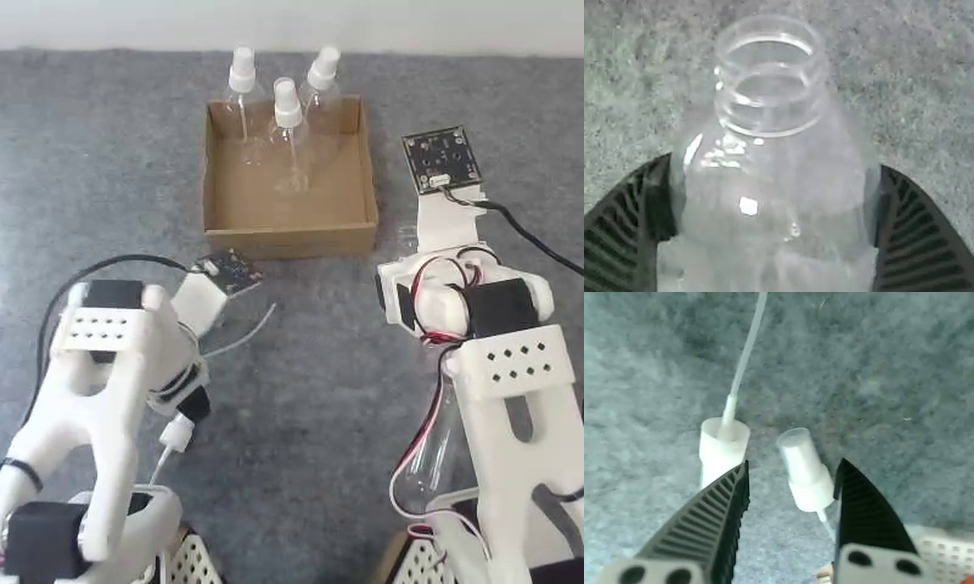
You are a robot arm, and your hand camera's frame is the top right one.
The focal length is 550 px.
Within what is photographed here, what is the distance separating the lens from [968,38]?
0.250 m

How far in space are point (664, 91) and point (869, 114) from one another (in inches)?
3.65

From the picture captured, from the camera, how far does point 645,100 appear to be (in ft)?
0.797

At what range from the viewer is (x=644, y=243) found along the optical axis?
0.106 m

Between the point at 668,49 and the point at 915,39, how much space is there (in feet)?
0.368

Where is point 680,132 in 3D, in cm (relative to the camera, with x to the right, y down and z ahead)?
(-4.3, -0.6, 24.2)

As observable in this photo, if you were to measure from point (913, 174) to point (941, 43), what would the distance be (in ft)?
0.202

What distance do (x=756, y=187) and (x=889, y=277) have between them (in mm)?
44

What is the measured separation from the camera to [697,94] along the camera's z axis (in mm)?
244

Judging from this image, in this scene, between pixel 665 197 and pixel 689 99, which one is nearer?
pixel 665 197

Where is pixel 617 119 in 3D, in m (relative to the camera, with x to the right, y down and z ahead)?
(-0.071, -0.012, 0.243)

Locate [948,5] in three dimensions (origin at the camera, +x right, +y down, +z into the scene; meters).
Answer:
(0.079, -0.065, 0.250)

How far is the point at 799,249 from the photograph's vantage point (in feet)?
0.450

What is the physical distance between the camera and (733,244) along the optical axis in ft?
0.445

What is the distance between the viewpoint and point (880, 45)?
247 millimetres

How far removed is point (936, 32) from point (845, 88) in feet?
0.164

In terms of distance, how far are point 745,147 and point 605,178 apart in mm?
127

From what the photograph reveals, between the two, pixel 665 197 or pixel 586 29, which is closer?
pixel 665 197

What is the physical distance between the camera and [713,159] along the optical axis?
0.439ft

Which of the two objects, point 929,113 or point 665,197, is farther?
point 929,113

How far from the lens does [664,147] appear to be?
243 millimetres
